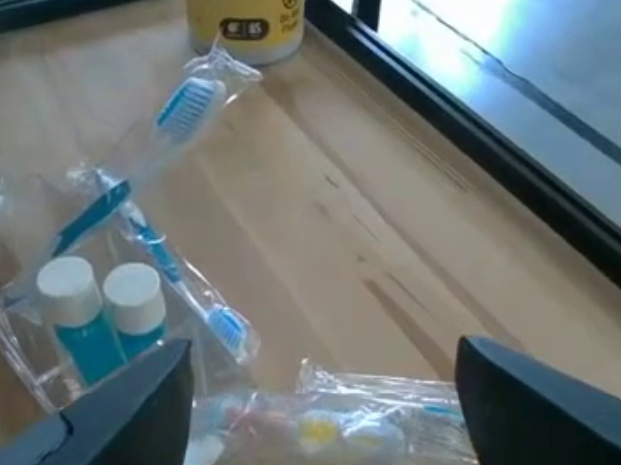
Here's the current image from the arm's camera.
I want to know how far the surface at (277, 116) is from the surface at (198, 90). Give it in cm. That's roughly 25.0 cm.
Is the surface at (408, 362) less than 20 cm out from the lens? no
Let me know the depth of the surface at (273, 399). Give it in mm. Looks like 295 mm.
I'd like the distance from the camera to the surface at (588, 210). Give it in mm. It's about 378 mm away.
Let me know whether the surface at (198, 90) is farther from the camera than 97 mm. yes
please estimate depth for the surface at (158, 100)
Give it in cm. Looks like 46.3 cm.
